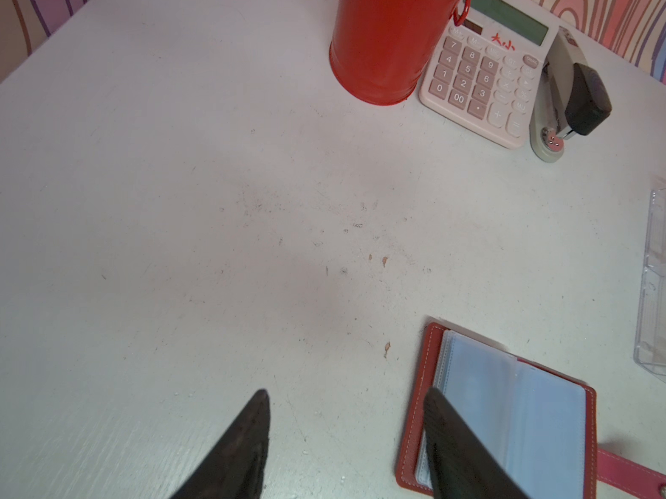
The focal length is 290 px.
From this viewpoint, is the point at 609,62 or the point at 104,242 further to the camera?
the point at 609,62

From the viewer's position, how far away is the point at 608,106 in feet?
0.791

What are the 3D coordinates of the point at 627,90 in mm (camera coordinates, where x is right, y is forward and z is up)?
(391, 355, 198)

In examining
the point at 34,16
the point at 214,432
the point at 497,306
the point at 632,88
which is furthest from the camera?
the point at 632,88

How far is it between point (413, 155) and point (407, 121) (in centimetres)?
3.5

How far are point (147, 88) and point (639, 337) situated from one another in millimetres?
484

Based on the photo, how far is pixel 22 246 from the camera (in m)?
0.192

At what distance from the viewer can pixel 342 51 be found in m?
0.246

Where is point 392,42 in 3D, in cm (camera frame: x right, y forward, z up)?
(4.6, 21.3, 14.8)

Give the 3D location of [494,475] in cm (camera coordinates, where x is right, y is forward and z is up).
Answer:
(3.5, 6.1, -4.6)

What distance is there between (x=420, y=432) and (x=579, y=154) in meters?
0.326

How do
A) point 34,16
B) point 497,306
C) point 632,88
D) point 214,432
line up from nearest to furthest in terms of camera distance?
point 214,432
point 497,306
point 34,16
point 632,88

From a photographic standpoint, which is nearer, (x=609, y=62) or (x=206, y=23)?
(x=206, y=23)

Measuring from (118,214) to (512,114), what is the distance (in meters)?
0.354

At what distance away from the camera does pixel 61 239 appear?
7.76 inches

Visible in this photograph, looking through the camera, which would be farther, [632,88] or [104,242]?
[632,88]

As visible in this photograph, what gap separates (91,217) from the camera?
203mm

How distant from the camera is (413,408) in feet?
0.670

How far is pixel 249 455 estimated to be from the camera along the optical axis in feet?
0.252

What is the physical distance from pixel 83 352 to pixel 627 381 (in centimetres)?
42.4

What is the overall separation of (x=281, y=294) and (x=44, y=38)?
0.319 metres

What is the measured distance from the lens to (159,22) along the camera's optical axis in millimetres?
252

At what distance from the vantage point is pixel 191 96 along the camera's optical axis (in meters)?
0.239
